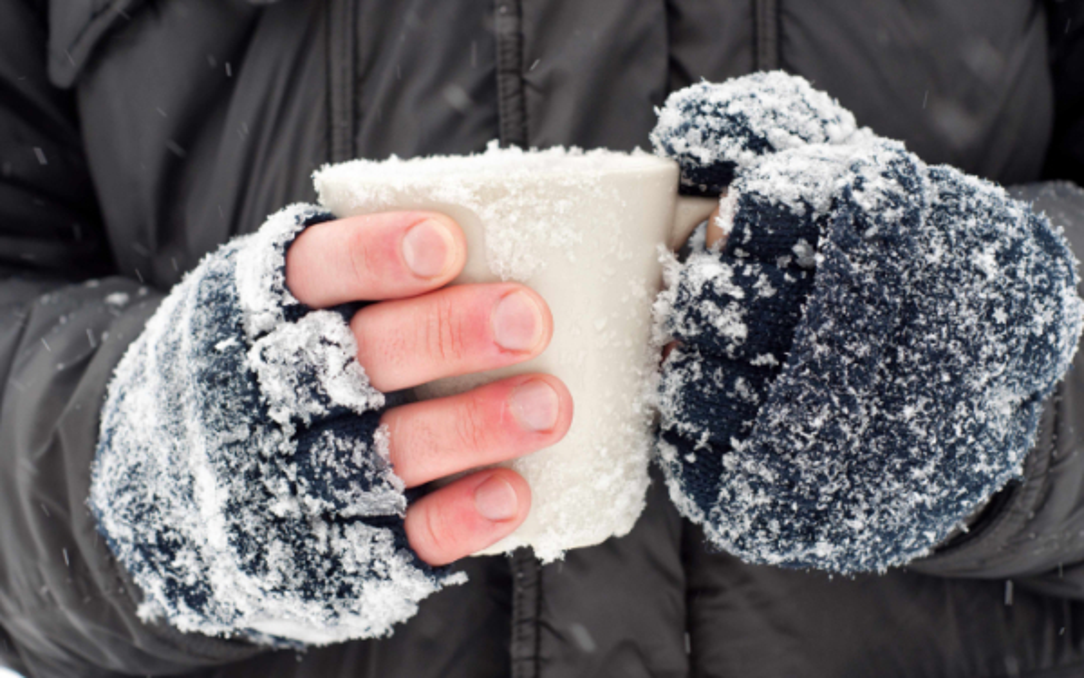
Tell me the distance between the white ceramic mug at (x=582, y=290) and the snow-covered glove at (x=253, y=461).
8.6 cm
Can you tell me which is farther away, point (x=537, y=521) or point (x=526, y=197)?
point (x=537, y=521)
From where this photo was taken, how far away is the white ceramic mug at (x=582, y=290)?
15.7 cm
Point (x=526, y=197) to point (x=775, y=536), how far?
9.5 cm
